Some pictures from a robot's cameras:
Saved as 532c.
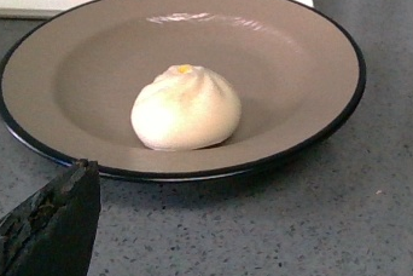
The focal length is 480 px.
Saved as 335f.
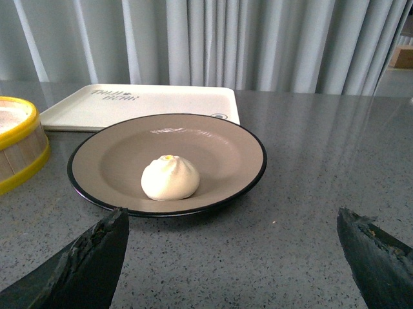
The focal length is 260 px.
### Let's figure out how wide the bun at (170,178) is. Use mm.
57mm

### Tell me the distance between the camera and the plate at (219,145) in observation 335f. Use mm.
356mm

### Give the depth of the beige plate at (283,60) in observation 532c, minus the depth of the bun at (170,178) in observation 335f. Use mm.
110mm

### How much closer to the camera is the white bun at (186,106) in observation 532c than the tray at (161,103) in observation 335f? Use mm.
370mm

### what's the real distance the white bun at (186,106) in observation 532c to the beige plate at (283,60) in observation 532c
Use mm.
125mm

